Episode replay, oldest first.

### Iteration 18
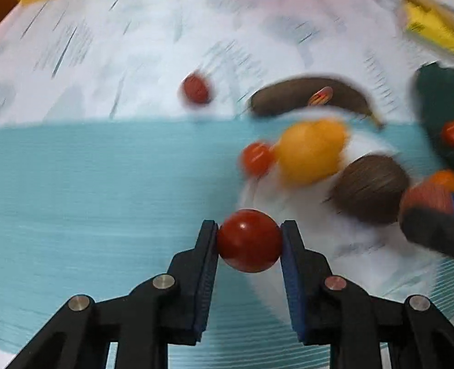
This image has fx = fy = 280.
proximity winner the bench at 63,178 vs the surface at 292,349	surface at 292,349
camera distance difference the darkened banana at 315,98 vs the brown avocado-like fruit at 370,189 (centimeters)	6.8
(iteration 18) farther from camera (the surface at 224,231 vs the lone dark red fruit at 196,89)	lone dark red fruit at 196,89

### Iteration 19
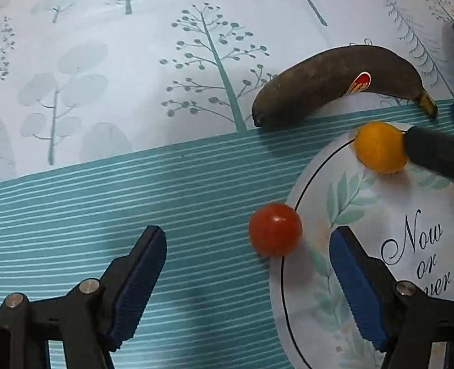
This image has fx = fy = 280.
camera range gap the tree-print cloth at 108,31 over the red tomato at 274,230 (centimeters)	6.0
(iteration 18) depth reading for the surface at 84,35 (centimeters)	31.7
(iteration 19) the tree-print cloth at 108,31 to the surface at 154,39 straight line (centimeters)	4.4
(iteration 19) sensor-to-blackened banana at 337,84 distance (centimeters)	15.3
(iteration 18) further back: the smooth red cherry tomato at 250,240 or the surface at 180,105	surface at 180,105
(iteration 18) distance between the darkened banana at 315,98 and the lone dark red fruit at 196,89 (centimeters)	11.6
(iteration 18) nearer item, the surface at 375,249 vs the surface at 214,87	surface at 375,249
